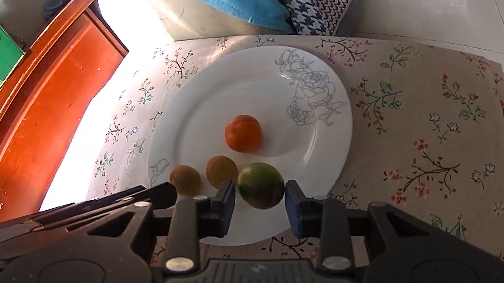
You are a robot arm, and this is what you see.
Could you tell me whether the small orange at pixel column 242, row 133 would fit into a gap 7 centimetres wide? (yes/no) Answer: Yes
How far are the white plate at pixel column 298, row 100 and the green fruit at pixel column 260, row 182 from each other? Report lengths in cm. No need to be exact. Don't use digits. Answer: Twelve centimetres
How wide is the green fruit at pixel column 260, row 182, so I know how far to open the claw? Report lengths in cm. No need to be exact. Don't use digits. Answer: Three centimetres
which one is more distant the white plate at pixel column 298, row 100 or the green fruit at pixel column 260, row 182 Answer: The white plate
